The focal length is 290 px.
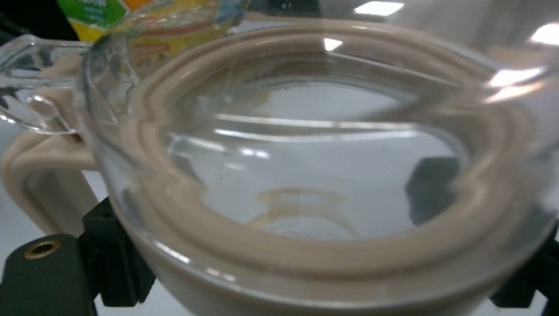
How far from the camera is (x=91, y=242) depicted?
0.072m

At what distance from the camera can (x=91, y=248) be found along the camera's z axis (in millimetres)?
72
